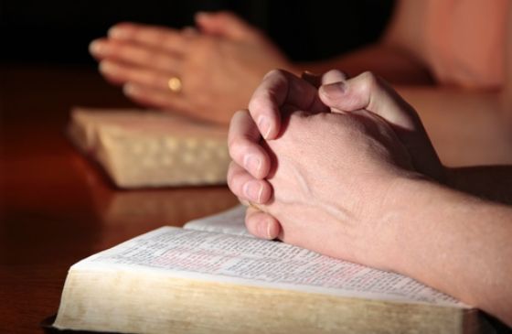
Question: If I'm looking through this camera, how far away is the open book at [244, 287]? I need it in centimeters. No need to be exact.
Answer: about 82 centimeters

